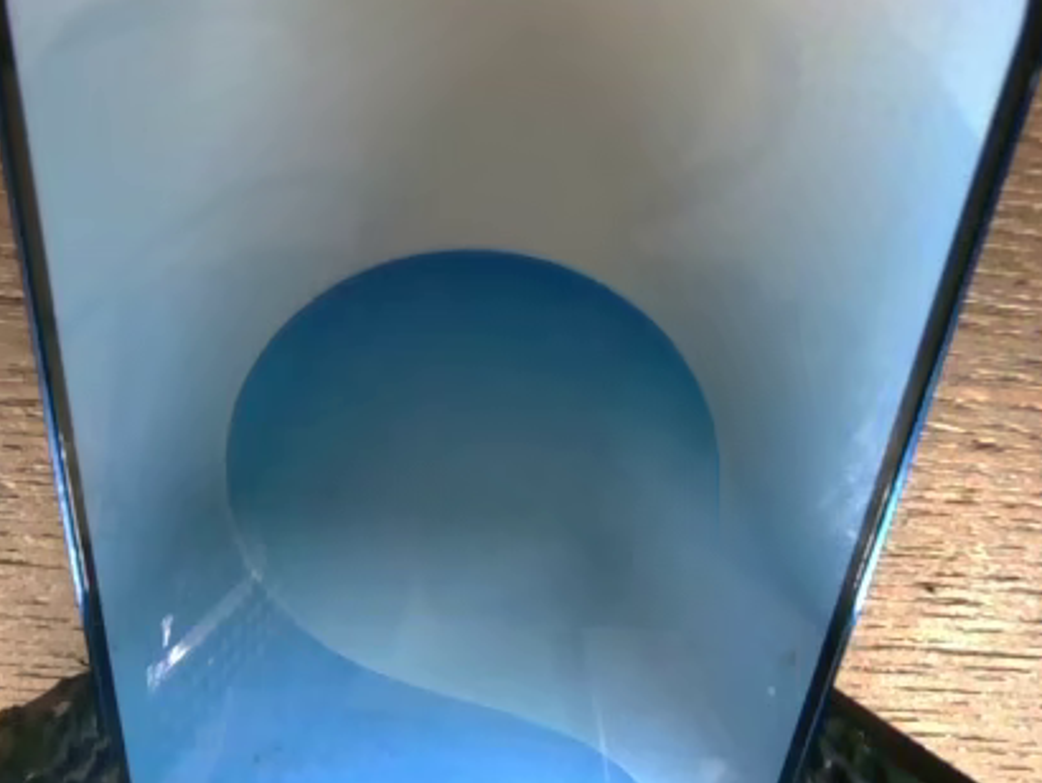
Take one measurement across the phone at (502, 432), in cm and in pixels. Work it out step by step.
True size ≈ 7.9 cm
Edge pixels: (52, 432), (916, 432)
Apparent size = 916 − 52 = 864 px
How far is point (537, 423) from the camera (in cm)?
7.4
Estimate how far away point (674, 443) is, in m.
0.075
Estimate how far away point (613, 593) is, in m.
0.080
